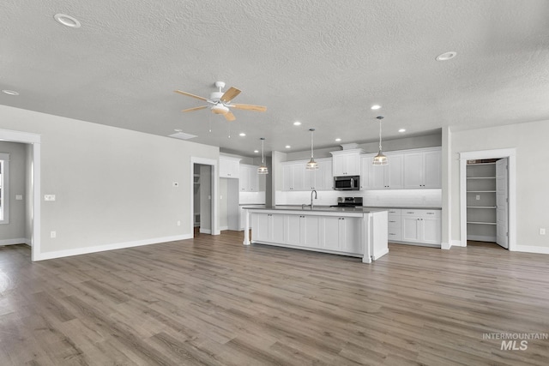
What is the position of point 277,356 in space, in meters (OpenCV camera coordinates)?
(0.02, 1.29, 2.03)

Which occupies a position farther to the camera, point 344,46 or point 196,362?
point 344,46

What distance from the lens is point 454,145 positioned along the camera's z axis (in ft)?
21.5

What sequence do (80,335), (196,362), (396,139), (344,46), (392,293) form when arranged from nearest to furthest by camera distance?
(196,362), (80,335), (344,46), (392,293), (396,139)

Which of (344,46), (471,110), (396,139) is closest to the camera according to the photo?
(344,46)

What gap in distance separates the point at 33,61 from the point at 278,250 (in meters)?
4.87

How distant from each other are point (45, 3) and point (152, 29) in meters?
0.77

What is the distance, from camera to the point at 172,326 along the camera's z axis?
2508 millimetres

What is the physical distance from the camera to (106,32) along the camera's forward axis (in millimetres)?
2539

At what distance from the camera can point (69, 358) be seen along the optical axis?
6.65ft

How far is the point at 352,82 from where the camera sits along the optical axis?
3688 mm

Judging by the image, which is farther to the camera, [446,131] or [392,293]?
[446,131]

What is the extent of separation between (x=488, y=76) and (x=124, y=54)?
4401 mm

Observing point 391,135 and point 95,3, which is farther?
point 391,135

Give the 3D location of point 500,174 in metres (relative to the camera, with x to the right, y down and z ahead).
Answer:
(5.31, -0.20, 6.42)

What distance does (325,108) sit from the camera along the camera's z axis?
15.7 feet

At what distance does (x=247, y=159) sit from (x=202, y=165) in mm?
1920

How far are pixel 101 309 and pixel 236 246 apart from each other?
3686 millimetres

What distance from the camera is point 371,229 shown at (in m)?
4.94

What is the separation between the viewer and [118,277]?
401cm

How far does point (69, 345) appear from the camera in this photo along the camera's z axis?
2211 mm

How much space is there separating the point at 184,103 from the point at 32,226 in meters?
3.67

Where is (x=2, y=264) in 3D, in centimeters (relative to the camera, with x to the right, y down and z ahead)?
(-476, 142, 477)
